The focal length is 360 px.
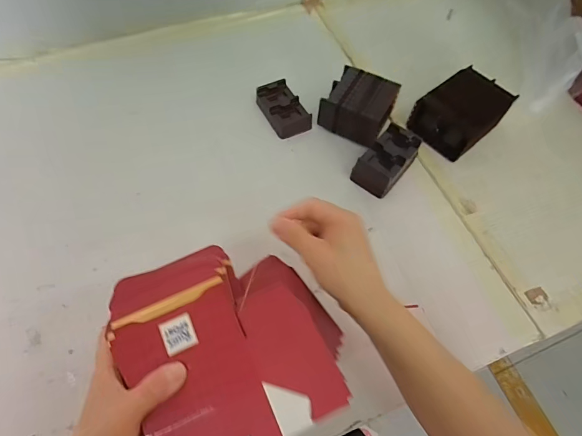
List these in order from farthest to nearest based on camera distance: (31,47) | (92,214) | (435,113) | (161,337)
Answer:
(31,47)
(435,113)
(92,214)
(161,337)

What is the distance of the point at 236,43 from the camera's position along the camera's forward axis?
2.286 ft

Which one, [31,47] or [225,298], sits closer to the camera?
[225,298]

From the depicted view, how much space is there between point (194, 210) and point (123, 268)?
112mm

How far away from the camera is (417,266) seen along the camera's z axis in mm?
454

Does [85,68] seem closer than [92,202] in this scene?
No

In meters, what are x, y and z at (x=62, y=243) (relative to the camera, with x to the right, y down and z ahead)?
(-0.282, 0.032, 0.449)

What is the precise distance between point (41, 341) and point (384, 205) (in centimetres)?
43.9

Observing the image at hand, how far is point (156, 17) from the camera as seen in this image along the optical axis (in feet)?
2.226

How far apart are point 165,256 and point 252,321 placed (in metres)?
0.200

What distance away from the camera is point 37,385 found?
373 mm

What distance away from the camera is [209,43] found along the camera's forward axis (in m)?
0.699

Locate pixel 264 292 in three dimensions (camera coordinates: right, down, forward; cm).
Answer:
(-2.2, 6.4, 31.0)

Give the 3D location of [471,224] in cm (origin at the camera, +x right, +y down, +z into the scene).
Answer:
(24.3, 0.9, 48.4)

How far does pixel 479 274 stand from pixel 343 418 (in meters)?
0.243

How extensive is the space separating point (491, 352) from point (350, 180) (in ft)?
0.891

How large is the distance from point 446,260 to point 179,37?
62.0 cm

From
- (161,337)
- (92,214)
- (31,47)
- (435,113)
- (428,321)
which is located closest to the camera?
(161,337)

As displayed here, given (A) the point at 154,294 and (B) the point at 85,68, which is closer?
(A) the point at 154,294

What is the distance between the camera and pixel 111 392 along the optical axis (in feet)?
0.922

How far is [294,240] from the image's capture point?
1.043ft

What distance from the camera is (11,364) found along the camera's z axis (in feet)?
1.248

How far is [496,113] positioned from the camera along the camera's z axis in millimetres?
533
